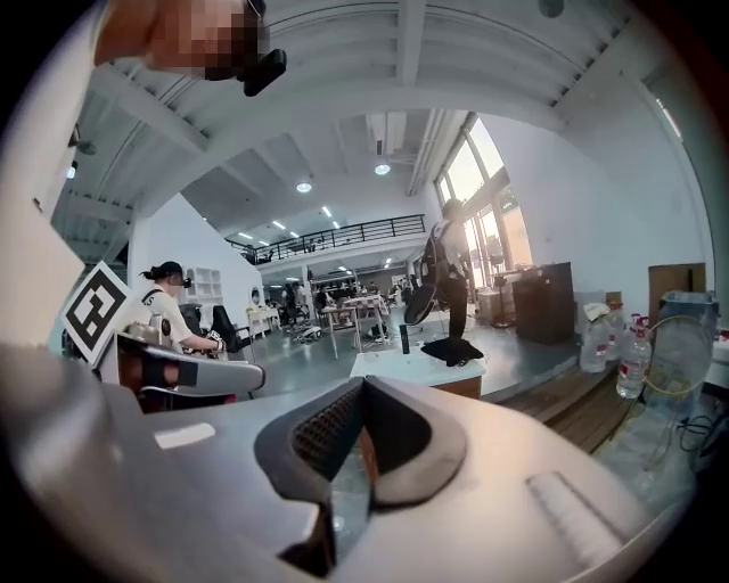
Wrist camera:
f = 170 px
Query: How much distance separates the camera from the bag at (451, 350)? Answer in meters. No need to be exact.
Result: About 0.8 meters.
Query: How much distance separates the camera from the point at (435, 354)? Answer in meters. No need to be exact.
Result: About 0.8 meters.
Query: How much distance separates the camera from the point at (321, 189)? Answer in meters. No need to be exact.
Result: About 6.3 meters.
